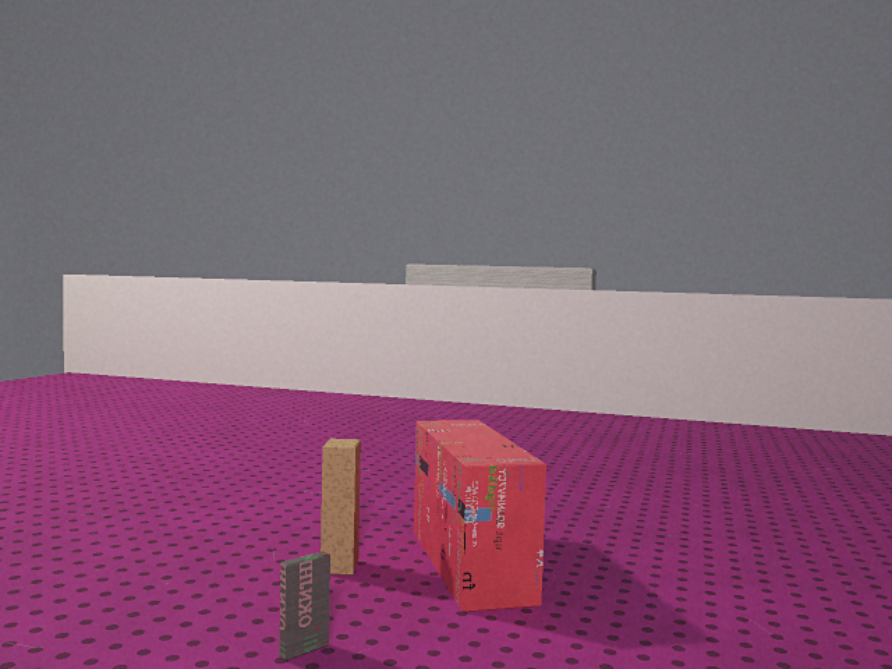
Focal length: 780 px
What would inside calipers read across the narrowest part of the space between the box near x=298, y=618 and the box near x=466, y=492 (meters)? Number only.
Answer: 0.09
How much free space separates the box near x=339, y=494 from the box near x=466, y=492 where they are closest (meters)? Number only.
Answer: 0.05
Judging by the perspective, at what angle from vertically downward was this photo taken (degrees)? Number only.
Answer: 86
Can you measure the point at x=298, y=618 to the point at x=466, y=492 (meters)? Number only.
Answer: 0.12
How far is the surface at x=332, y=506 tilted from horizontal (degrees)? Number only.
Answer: 90
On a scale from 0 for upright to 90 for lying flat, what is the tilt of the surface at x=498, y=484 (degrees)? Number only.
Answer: 0
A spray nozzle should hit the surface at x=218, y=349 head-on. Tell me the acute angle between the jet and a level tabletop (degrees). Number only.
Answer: 0
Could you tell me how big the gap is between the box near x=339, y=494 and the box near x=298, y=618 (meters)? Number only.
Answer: 0.10
